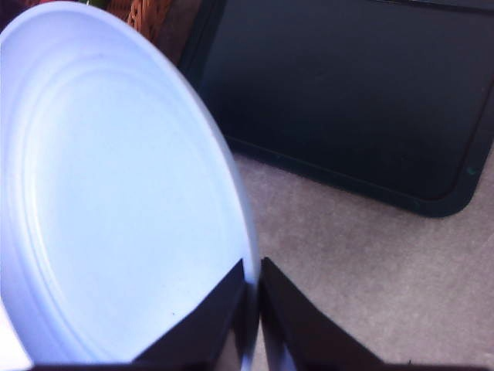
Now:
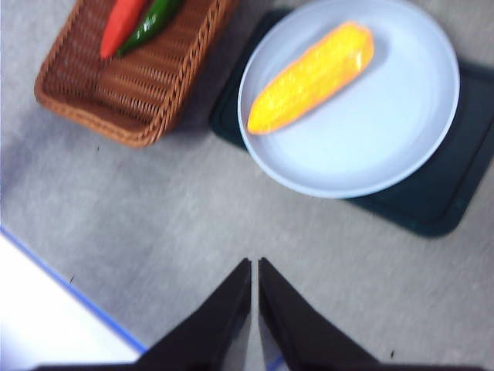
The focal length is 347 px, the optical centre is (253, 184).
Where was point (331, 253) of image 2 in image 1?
[323, 251]
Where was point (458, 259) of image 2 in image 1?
[477, 239]
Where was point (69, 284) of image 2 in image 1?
hidden
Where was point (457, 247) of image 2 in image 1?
[474, 225]
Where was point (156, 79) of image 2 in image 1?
hidden
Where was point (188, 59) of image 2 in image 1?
hidden
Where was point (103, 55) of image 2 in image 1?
hidden
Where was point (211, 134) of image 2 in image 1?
hidden
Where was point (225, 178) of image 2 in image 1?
hidden
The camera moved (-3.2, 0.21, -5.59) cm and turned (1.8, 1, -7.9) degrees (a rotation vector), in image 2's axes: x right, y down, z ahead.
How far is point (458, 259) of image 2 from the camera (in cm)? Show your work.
Same point in image 1: (477, 239)
Lens distortion: small
With the camera's turn undone = (477, 239) rotated by (-1.8, -1, 7.9) degrees = (460, 279)
Shift in y = 279 - 259 = 20 px
Pixels from centre = 279 - 184 = 95 px
Depth = (focal length * move down - pixels from centre * move ahead) / shift = (347 * 0.21 - 95 * (-5.59)) / 20 = (72.87 - (-531.05)) / 20 = 603.92 / 20 = 30.2 cm
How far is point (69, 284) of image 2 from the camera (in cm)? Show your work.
Same point in image 1: hidden, so can't triangulate
Depth ≈ 40.3 cm
